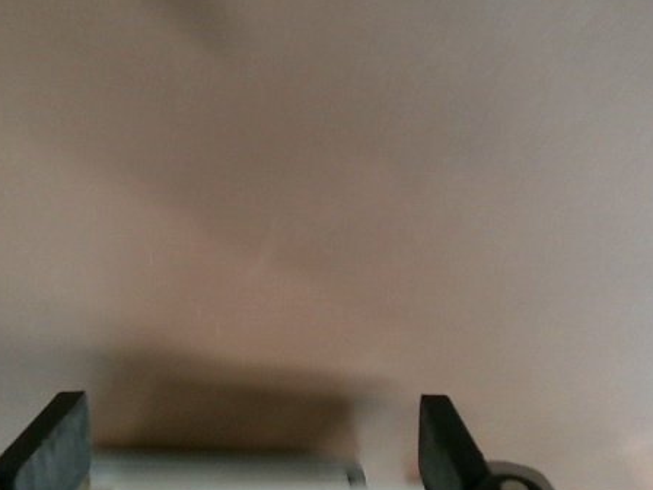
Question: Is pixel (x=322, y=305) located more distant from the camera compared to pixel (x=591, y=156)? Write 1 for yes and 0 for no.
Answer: 1

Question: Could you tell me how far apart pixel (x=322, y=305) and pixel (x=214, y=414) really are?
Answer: They're about 6.8 inches apart.

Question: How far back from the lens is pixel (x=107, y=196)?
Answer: About 10.2 inches.

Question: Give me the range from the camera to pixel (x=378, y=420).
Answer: Roughly 20.2 inches.

